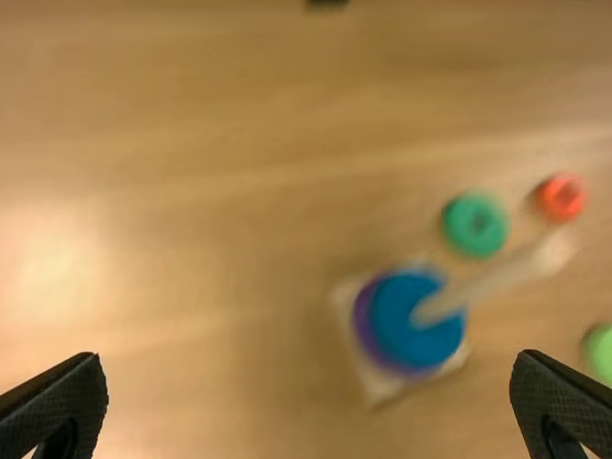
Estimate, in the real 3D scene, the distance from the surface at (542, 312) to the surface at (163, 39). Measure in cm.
42.0 centimetres
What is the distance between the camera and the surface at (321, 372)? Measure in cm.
31.6 centimetres
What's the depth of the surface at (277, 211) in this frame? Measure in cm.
35.7 centimetres
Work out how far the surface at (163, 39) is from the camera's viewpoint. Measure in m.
0.399 metres
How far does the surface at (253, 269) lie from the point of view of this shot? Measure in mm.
335 millimetres
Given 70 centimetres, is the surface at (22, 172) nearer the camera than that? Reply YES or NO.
YES
